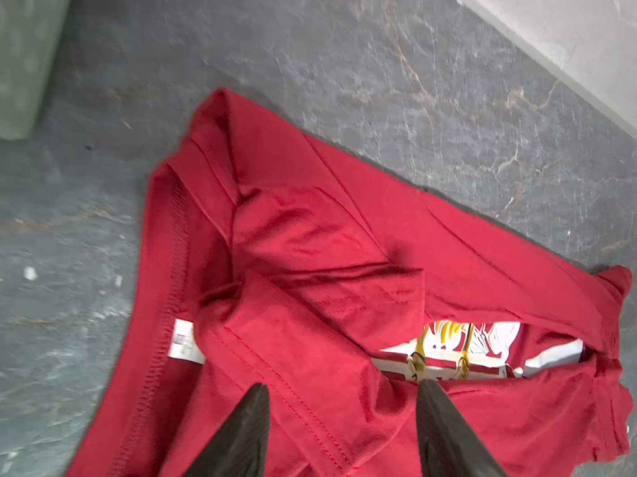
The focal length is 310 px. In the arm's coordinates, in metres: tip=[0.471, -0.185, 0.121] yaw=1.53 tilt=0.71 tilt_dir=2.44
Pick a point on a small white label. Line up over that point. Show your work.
Small white label: pixel (184, 345)
Going straight down, the gripper lands at: (267, 340)
Offset right in the picture ≈ -0.041 m
Offset up in the picture ≈ -0.002 m
Picture right, in the arm's axes = (cos(yaw), sin(yaw)) = (cos(1.53), sin(1.53)) = (0.041, 0.999)
Picture up, in the arm's axes = (-sin(yaw), cos(yaw)) = (-0.999, 0.041)
Move = offset right * picture right + offset up * picture up = -0.041 * (0.041, 0.999) + (-0.002) * (-0.999, 0.041) = (0.000, -0.041) m
Target = tip + move = (0.471, -0.185) + (0.000, -0.041) = (0.471, -0.226) m
Length of the move = sqrt(0.000^2 + (-0.041)^2) = 0.041 m
Lined up before moving (within 0.02 m)? 0.041 >= 0.02, so no
